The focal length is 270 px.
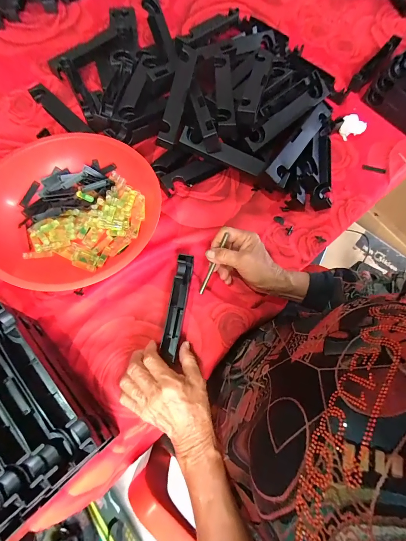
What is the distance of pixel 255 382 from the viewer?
0.323 m

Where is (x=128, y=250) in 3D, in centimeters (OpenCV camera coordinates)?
(-11.5, -3.1, 41.7)

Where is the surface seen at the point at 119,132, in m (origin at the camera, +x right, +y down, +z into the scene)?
(-0.140, -0.232, 0.456)

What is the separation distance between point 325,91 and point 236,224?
0.319 m

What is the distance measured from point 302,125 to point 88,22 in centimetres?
61.8

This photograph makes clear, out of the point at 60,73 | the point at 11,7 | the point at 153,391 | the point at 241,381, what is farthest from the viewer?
the point at 11,7

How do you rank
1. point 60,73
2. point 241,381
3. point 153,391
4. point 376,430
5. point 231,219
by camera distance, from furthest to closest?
point 60,73
point 231,219
point 241,381
point 153,391
point 376,430

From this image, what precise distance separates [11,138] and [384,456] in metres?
0.679

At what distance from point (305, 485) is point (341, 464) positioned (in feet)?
0.094

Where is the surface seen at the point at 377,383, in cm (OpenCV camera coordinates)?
(12.0, 7.8, 18.8)

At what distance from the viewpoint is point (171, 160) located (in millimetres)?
491

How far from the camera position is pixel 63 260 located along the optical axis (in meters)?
0.415

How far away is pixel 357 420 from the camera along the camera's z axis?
0.584 feet

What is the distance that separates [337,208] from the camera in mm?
500

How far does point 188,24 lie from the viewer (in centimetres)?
72.3

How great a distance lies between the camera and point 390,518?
137mm

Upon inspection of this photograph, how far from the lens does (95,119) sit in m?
0.458

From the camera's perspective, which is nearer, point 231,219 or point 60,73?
point 231,219

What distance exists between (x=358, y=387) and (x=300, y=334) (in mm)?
119

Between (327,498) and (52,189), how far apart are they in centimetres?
50.2

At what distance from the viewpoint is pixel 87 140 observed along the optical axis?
0.419m

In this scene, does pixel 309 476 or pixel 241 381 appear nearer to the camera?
pixel 309 476

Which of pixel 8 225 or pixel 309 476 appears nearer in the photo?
pixel 309 476
